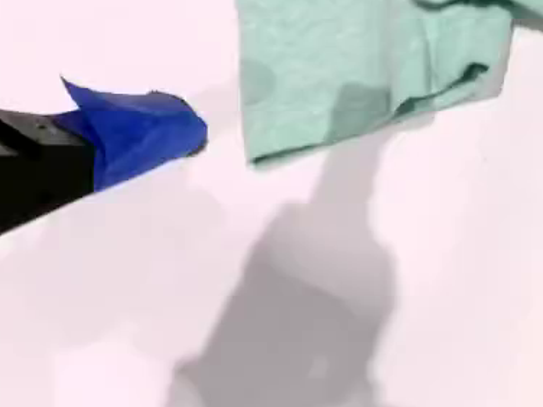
Query: Please tell me the depth of the surface at x=452, y=20 as seen from the camera.
Result: 12.6 centimetres
Query: Please tell me the depth of the surface at x=418, y=351 as seen from the camera.
Result: 12.8 centimetres
Query: Please tell me the depth of the surface at x=254, y=326 as seen from the camera.
Result: 15.4 centimetres
Query: Please tell me the depth of the surface at x=397, y=156 as seen from the camera.
Result: 13.4 centimetres
